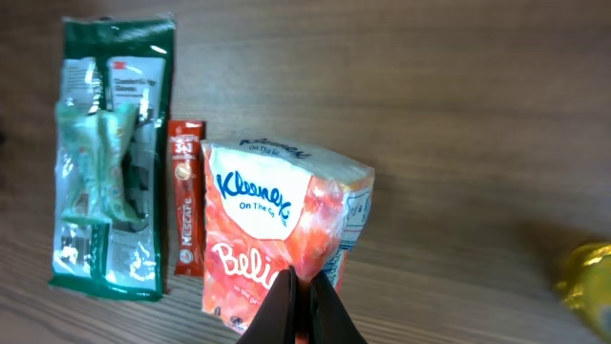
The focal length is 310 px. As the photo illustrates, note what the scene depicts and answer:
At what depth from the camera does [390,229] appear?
0.260m

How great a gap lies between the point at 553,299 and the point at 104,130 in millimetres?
403

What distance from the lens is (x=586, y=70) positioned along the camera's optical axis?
0.218 metres

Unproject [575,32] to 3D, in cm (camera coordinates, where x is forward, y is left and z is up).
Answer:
(21.9, -19.4, 9.9)

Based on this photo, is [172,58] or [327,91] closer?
[327,91]

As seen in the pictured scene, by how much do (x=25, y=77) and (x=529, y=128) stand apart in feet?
1.729

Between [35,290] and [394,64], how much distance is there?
0.488 m

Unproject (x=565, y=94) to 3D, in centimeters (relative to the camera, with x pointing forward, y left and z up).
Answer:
(22.2, -19.0, 5.6)

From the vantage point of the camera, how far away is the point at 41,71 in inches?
14.19

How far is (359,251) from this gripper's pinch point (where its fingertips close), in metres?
0.184

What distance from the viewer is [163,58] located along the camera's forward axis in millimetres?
306

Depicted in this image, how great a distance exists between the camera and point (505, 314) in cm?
23.9

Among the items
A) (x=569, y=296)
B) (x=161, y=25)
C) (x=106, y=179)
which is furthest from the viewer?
(x=161, y=25)

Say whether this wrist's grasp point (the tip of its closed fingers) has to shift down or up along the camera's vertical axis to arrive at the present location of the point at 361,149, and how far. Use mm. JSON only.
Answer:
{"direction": "up", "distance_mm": 53}

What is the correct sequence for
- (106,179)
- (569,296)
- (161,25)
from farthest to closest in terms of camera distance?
1. (161,25)
2. (106,179)
3. (569,296)

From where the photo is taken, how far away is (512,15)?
22.9 centimetres

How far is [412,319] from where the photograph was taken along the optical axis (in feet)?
0.850

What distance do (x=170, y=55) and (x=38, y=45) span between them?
0.190 metres

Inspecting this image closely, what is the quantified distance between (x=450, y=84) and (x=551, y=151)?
8.7cm

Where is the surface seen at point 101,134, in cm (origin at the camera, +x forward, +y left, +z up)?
(28.9, 18.9, 3.5)

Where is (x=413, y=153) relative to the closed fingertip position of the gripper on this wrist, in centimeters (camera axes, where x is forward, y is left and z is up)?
(15.7, -9.1, 4.9)

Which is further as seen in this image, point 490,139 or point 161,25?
point 161,25

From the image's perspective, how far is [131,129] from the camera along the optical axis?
301 mm

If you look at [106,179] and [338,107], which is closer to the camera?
[338,107]

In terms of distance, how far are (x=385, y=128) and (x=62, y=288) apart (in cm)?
38.1

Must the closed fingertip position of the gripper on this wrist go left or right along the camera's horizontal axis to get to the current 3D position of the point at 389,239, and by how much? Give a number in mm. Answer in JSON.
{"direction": "right", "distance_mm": 74}

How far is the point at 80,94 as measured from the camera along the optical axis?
12.79 inches
